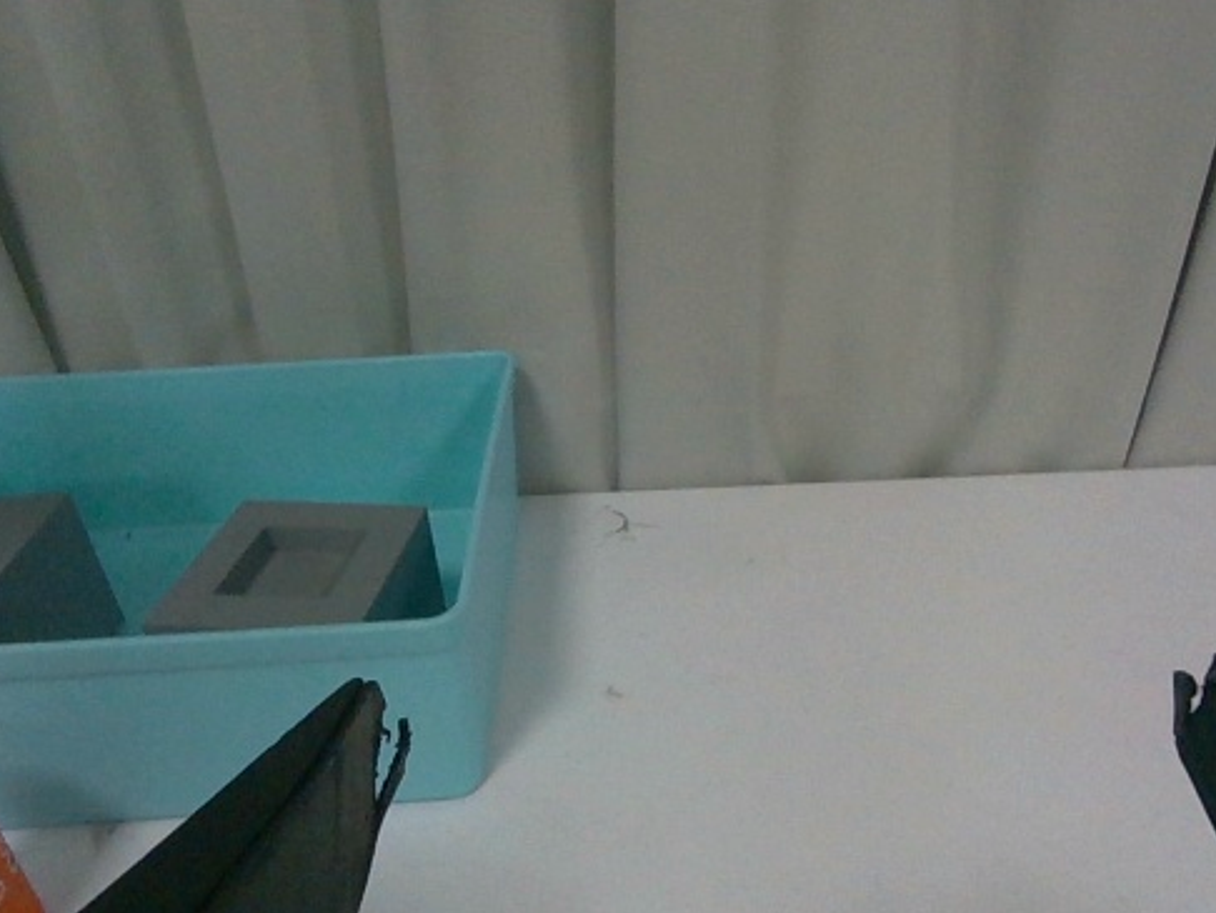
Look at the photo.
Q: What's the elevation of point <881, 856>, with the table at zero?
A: approx. 0.0 centimeters
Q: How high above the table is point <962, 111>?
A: approx. 22.4 centimeters
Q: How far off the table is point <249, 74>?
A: approx. 25.2 centimeters
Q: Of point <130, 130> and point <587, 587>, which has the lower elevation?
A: point <587, 587>
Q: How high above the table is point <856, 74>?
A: approx. 24.4 centimeters
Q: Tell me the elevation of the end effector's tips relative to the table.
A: approx. 26.4 centimeters
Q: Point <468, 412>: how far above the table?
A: approx. 6.7 centimeters
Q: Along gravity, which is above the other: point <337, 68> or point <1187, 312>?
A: point <337, 68>
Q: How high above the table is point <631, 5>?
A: approx. 27.9 centimeters
